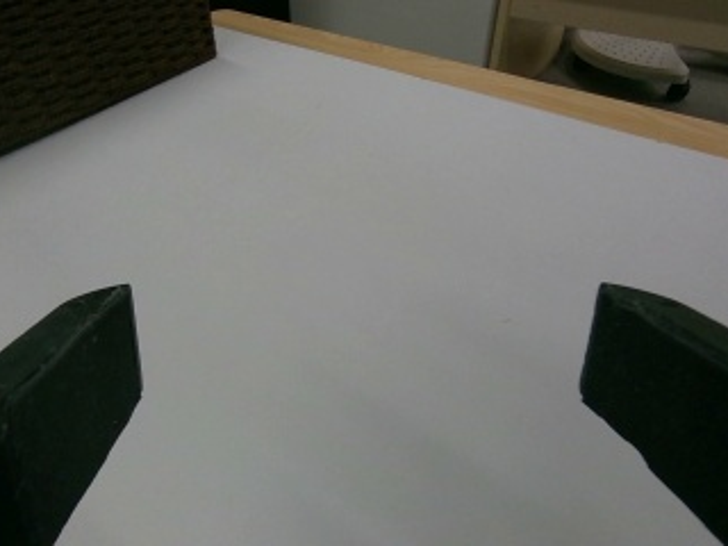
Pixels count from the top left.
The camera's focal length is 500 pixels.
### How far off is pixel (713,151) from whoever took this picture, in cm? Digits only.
39.8

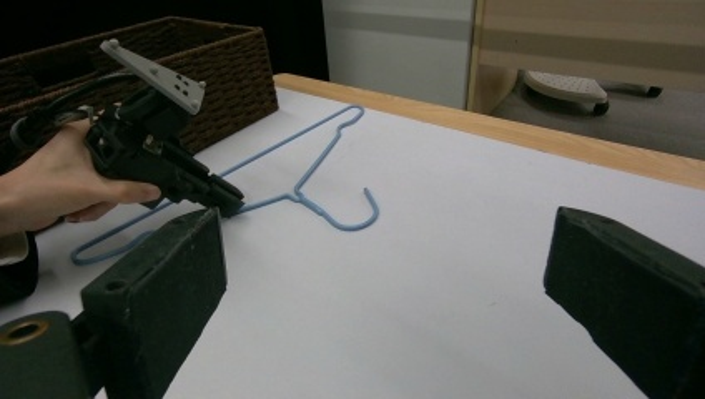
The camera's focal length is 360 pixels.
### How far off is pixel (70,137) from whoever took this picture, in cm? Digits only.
28.6

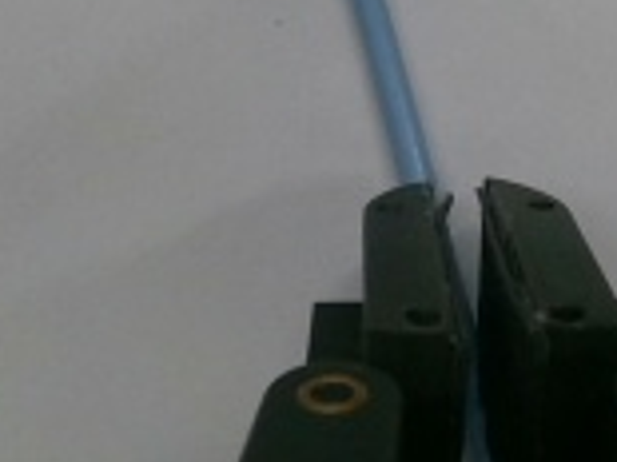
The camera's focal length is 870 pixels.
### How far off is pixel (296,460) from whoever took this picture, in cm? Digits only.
6.1

